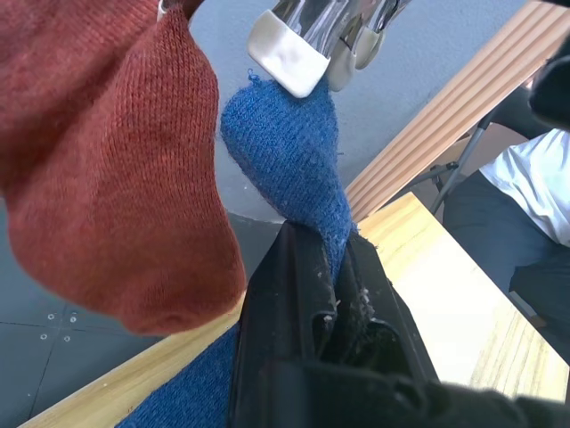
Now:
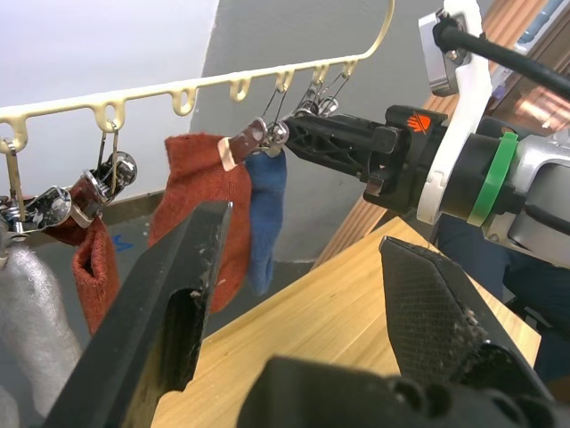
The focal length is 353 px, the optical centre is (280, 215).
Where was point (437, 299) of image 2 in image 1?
on the gripper
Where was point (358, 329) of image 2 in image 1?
hidden
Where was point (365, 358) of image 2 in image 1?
hidden
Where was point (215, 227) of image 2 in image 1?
on the gripper
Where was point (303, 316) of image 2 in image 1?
hidden
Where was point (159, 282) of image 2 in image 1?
on the gripper
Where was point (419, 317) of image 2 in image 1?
on the gripper
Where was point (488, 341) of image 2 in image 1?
on the gripper
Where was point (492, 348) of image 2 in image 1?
on the gripper
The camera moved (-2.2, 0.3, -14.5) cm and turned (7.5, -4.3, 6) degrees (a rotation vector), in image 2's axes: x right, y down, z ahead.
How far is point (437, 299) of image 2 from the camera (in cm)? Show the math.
Match in image 1: it moves with the camera, so can't triangulate
Depth ≈ 7.2 cm
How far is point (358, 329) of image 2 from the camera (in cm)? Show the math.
Match in image 1: hidden, so can't triangulate
Depth ≈ 40.2 cm
